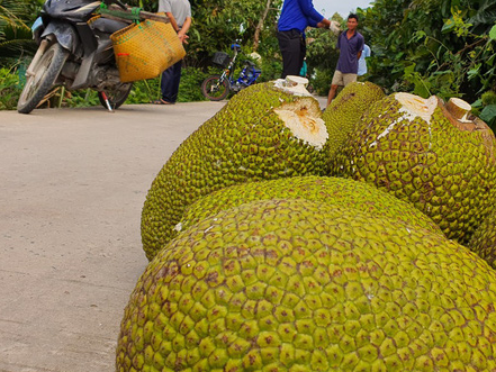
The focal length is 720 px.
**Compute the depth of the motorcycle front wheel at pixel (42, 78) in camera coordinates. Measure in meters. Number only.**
4.94

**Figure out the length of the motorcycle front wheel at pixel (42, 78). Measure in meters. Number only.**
0.54

